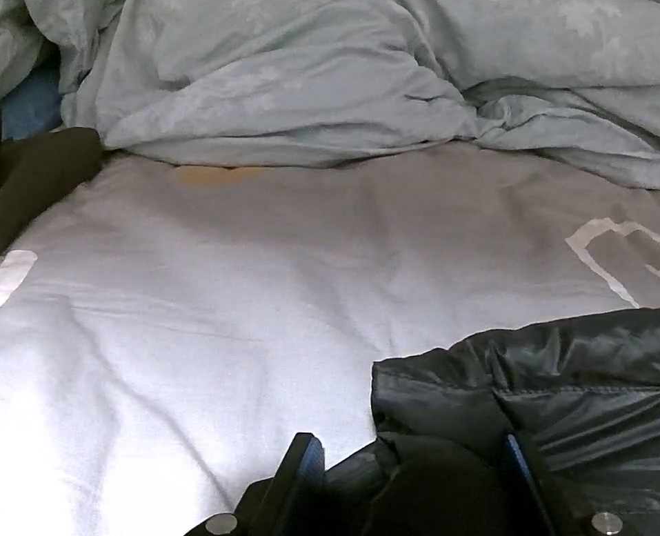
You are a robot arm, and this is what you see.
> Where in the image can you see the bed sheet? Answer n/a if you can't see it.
(x=166, y=315)
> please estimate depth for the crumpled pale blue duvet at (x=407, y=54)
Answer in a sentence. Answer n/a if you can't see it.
As far as I can tell, the crumpled pale blue duvet at (x=407, y=54) is 0.274 meters from the camera.
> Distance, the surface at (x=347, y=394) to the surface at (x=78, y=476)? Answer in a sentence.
Going straight from the surface at (x=347, y=394) to the surface at (x=78, y=476) covers 0.096 meters.
